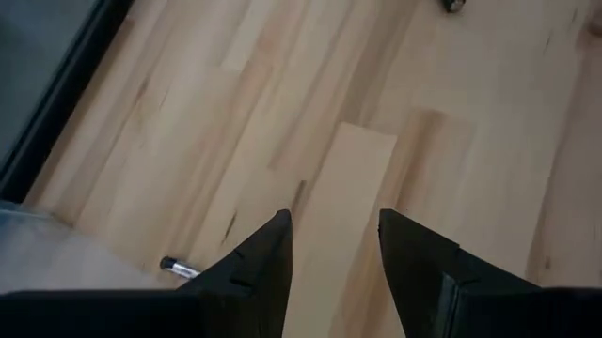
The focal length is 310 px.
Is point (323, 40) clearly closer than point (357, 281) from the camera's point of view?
No

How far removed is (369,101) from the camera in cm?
22.2

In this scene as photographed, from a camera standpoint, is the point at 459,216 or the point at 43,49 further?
the point at 43,49

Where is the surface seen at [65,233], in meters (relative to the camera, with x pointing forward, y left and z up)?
(0.253, 0.200, -0.052)

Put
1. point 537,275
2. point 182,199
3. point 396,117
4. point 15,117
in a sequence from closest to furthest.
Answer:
point 537,275 → point 396,117 → point 182,199 → point 15,117

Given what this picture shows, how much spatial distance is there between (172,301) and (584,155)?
23.7 cm

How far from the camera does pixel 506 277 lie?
60mm

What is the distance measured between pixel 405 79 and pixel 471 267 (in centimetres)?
18.3

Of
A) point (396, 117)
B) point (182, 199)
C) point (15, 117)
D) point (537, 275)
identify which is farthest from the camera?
point (15, 117)

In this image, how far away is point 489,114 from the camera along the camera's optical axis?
201 millimetres

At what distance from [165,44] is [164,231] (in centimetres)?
17.5

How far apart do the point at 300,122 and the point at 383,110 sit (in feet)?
0.200

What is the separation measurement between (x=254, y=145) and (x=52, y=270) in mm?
196

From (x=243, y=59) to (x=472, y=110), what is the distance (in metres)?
0.182

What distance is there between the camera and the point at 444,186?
0.196 meters

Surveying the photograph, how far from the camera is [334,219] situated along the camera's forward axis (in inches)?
8.12

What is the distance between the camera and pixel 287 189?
8.64 inches

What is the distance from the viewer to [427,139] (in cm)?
20.6

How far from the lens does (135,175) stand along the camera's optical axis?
0.828ft

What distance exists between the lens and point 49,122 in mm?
276

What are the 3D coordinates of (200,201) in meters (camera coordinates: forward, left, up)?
(0.232, 0.078, -0.023)

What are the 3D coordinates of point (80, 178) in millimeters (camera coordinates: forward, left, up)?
(265, 195, -6)

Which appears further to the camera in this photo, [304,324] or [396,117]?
[396,117]
